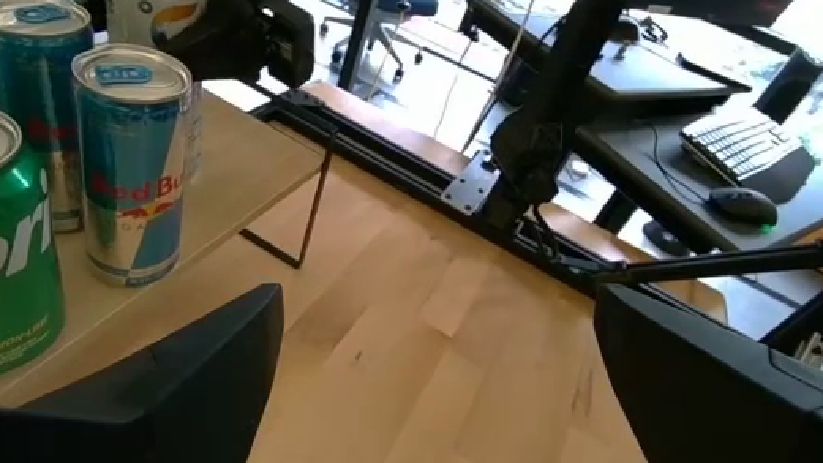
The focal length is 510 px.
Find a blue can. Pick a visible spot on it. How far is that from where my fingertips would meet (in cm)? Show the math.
Where the fingertips would meet: pixel (435, 304), depth ≈ 11.0 cm
Blue can: pixel (133, 81), depth ≈ 24.2 cm
Ahead = object depth − fingertip depth = 24.2 − 11.0 = 13.2 cm
Right of the fingertips ≈ -13.1 cm
Down from the fingertips ≈ -8.3 cm
Total distance = √(ahead² + right² + down²) = √(13.2² + (-13.1)² + (-8.3)²) = 20.4 cm
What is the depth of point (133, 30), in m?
0.292
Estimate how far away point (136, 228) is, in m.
0.280
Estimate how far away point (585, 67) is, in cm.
55.4
